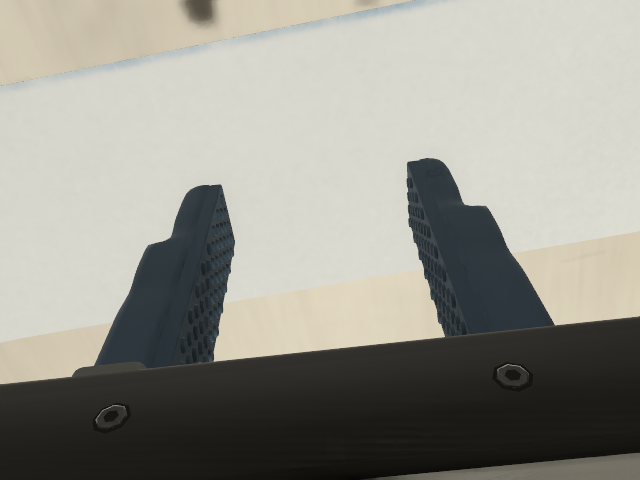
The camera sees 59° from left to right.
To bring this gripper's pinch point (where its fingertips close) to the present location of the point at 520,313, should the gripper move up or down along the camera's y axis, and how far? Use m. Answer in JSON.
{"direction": "down", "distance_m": 0.023}

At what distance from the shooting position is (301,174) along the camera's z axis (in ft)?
0.842

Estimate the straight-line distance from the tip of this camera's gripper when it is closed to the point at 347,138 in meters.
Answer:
0.092

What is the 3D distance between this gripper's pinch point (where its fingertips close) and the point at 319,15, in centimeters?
9.7

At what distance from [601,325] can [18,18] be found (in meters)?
0.231

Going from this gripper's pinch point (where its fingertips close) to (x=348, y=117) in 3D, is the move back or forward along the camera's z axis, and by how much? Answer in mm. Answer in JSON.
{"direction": "forward", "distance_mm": 80}

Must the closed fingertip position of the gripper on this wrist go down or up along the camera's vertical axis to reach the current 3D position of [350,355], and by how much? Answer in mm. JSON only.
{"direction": "down", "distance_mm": 26}

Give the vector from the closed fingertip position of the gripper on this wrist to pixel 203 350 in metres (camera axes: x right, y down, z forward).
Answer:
(-0.024, 0.034, -0.045)

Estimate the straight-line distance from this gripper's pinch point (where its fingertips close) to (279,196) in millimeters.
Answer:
101

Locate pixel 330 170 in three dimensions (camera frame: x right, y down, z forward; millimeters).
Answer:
(5, -31, 256)

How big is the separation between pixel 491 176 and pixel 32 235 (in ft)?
0.708

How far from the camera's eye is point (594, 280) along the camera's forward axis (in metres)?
0.293

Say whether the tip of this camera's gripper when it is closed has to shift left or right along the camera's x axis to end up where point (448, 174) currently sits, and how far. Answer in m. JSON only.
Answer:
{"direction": "right", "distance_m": 0.034}

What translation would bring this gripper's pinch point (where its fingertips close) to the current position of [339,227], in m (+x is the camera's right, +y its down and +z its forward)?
(0.010, 0.005, 0.108)

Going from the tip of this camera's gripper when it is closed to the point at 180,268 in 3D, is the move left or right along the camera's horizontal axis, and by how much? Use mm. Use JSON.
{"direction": "left", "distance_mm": 29}

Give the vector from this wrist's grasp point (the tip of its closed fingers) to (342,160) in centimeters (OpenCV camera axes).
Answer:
(1.1, -2.5, 9.0)

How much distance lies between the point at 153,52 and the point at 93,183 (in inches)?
2.64

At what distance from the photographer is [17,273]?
27.9 cm

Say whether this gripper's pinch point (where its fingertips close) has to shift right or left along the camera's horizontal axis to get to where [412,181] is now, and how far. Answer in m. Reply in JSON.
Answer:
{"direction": "right", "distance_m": 0.025}

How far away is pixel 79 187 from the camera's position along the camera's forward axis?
10.10 inches
